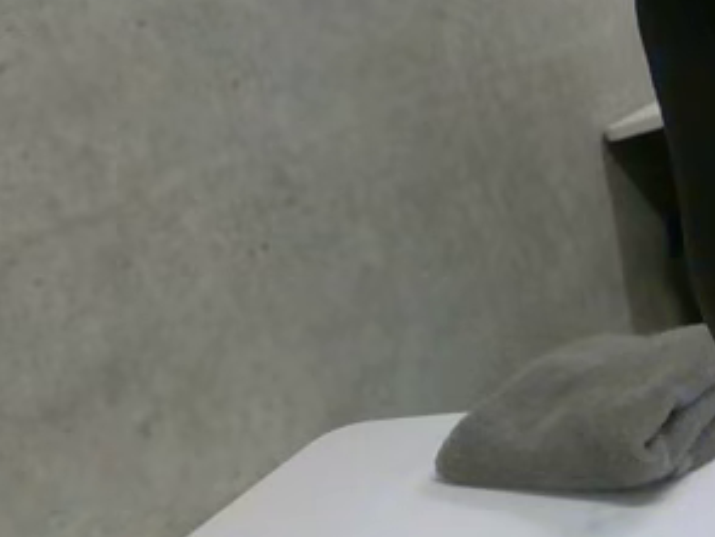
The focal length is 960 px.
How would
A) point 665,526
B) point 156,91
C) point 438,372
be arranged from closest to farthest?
point 665,526
point 156,91
point 438,372

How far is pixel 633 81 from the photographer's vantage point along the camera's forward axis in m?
1.986

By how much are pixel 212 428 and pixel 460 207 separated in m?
0.574

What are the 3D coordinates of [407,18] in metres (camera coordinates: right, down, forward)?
(0.067, -0.346, 1.321)

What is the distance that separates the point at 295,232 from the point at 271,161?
0.082 m

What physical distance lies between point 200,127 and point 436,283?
431 millimetres

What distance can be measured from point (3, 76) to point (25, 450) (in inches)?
12.36

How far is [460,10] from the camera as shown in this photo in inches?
56.88

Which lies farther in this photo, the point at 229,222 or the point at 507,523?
the point at 229,222

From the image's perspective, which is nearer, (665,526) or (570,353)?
(665,526)

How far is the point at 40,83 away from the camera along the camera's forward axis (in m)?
0.814

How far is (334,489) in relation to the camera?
847mm

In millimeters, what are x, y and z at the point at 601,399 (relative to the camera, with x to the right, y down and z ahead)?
(168, 91, 682)

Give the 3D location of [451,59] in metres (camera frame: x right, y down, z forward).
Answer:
(0.133, -0.304, 1.393)

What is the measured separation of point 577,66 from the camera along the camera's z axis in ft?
5.769

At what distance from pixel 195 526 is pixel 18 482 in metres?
0.192

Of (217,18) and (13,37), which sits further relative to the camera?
(217,18)

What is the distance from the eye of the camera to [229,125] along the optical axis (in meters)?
1.001

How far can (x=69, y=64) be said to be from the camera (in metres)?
0.842

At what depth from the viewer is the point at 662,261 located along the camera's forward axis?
1929mm

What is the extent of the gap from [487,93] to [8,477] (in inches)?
38.30

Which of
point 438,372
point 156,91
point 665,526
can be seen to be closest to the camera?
point 665,526

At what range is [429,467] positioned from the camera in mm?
823
